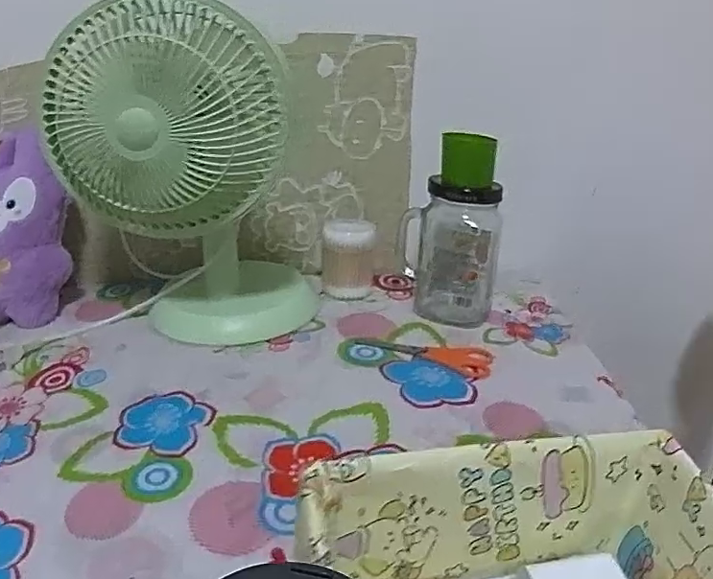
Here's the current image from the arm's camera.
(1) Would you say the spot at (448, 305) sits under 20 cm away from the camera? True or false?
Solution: false
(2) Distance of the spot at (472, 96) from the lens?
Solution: ~64.2 cm
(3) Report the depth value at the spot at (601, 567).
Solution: ~26.4 cm
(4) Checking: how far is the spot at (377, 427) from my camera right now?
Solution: ~42.6 cm
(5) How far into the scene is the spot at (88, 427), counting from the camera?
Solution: ~41.3 cm
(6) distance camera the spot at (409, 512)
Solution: ~25.1 cm
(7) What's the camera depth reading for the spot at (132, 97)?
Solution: ~40.6 cm
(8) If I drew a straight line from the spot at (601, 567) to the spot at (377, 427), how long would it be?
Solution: ~20.2 cm
